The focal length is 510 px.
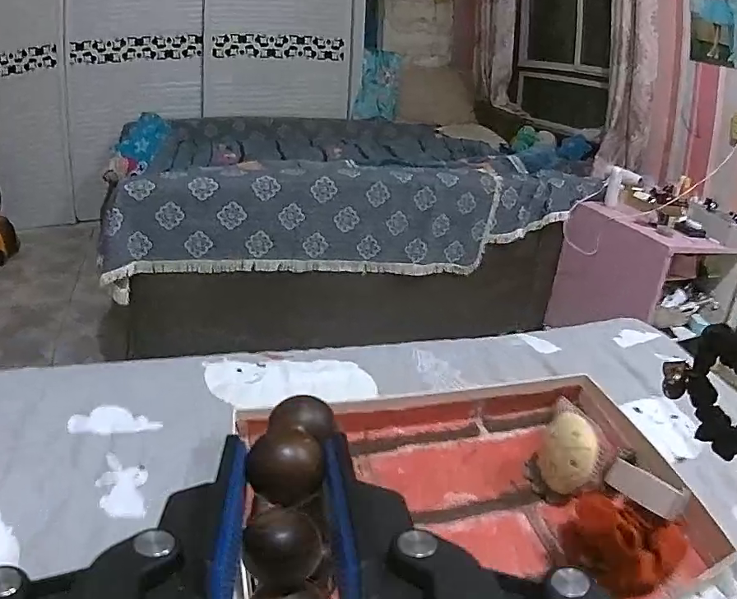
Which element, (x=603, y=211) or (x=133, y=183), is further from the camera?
(x=603, y=211)

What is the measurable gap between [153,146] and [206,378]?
2.269 metres

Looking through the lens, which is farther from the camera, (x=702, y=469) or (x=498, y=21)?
(x=498, y=21)

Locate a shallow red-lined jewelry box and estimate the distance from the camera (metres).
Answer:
[463,484], 0.361 metres

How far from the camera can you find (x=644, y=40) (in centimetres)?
198.3

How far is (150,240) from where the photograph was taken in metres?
1.332

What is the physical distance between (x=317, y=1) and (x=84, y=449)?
134.45 inches

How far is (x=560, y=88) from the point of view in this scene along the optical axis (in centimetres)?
299.4

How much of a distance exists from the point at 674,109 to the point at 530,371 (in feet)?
7.634

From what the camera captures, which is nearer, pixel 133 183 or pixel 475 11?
pixel 133 183

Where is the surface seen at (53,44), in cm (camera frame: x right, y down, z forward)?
(-192.0, -166.7, 246.1)

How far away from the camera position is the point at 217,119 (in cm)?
299.9

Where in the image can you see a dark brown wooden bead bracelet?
[286,517]

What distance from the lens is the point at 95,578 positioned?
57 mm

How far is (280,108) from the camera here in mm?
3243

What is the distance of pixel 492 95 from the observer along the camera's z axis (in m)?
3.269

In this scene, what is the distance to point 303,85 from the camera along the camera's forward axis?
3.232m

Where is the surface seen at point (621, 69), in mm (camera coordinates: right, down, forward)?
(1309, -1131, 2125)

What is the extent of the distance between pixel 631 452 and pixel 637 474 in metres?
0.032
